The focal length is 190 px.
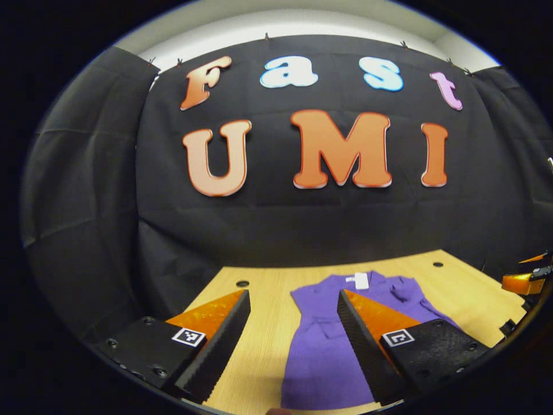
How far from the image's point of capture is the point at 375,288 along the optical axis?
560mm

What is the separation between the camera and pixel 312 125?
0.612 metres

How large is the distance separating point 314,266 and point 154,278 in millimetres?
859

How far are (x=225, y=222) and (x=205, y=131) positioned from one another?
0.464 m

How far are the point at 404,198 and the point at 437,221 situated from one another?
0.926 ft

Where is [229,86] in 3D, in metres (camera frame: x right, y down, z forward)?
(-0.225, -0.612, 0.639)

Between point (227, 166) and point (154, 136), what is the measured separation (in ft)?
1.606

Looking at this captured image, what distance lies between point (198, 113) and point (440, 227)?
1.340 m

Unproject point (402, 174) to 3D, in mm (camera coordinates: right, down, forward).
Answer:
(513, -158, 619)

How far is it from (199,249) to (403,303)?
0.911 metres

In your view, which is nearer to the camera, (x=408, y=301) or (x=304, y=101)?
(x=408, y=301)

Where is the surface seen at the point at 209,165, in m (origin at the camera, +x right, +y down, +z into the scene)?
(-0.289, -0.202, 0.734)

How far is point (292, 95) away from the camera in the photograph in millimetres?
603

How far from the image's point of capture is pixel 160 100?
68.6 centimetres

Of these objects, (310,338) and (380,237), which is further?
(380,237)

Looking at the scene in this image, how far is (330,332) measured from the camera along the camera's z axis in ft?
1.240

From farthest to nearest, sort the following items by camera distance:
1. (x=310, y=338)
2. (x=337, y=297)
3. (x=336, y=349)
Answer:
(x=337, y=297), (x=310, y=338), (x=336, y=349)

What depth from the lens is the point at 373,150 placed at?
60.3cm

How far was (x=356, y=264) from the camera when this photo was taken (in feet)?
2.558

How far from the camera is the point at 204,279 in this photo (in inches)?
33.97

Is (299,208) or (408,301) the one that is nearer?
(408,301)

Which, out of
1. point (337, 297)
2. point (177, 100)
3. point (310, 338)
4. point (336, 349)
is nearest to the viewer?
point (336, 349)

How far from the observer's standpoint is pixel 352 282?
2.084 ft
